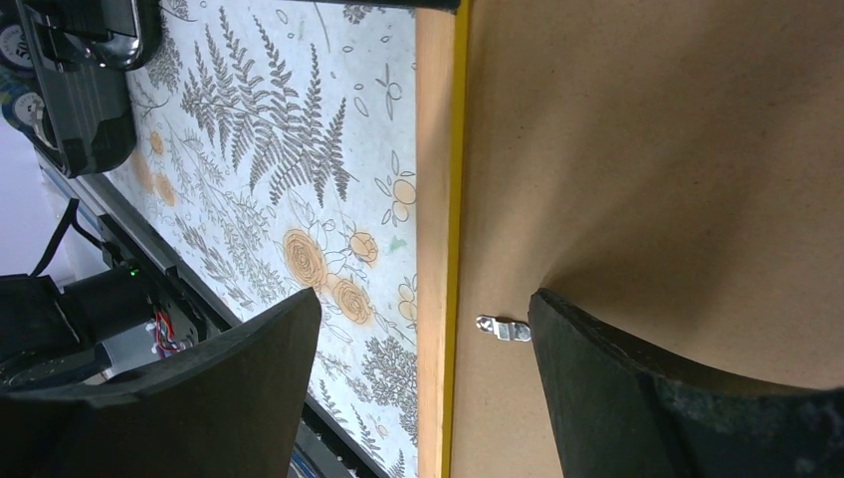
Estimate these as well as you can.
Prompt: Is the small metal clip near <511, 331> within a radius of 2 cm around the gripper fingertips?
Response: Nope.

